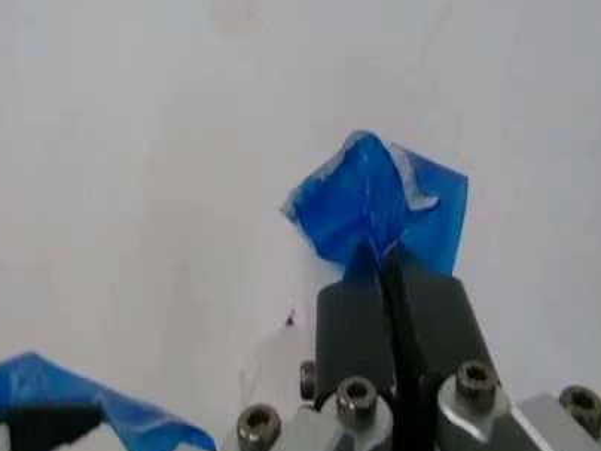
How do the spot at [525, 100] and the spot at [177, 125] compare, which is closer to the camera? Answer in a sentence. From the camera's viewpoint, the closer of the spot at [525, 100] and the spot at [177, 125] is the spot at [525, 100].
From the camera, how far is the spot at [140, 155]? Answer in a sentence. By my estimate, the spot at [140, 155] is 652 mm from the camera.
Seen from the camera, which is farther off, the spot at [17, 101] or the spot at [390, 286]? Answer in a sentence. Comparing the spot at [390, 286] and the spot at [17, 101], the more distant object is the spot at [17, 101].
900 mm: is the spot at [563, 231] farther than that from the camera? no
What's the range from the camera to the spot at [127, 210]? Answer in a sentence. Relative to the camera, the spot at [127, 210] sits at a depth of 667 mm.
